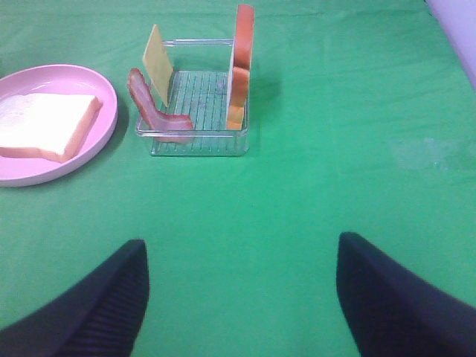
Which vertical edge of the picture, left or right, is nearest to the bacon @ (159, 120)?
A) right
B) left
B)

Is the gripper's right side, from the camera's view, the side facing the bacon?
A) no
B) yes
A)

